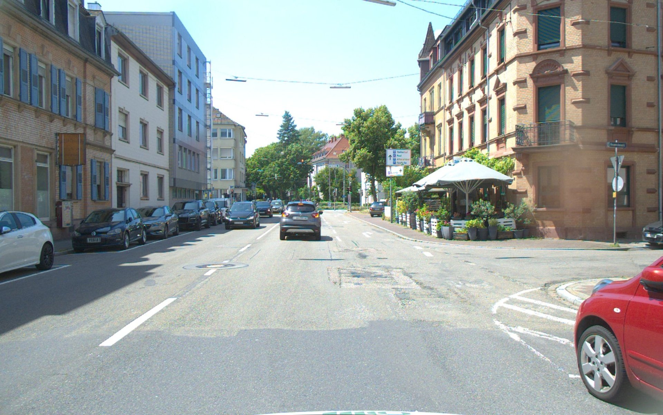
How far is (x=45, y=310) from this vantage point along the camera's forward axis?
837cm

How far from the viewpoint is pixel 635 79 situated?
25373 mm

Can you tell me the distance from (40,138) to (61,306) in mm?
15405

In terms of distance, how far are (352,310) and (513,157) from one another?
66.8 feet

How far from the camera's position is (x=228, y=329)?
676 cm

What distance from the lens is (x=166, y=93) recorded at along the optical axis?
133 feet

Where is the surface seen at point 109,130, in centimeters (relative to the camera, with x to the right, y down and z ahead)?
(-1173, -364, 2883)

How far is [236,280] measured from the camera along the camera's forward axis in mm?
11151

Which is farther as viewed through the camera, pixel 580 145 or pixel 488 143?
pixel 488 143

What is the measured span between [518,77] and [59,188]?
20774mm

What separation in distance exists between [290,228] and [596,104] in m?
14.5

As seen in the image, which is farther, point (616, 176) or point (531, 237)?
point (531, 237)

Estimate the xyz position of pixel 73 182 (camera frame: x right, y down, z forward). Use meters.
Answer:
(-11.72, -0.92, 24.79)

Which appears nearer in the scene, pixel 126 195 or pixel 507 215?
pixel 507 215

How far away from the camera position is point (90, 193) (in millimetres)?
26252

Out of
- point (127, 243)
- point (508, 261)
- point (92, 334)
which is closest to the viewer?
point (92, 334)

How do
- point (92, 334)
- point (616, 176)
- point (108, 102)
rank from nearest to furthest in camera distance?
point (92, 334), point (616, 176), point (108, 102)

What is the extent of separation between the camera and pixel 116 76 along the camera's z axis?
29347 mm

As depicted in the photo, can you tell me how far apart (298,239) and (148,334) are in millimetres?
16867

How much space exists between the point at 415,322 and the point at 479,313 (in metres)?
1.25

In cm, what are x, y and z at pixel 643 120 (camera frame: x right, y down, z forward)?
(1404, -364, 2553)

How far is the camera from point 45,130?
22.0 meters

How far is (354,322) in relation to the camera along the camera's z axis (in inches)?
287
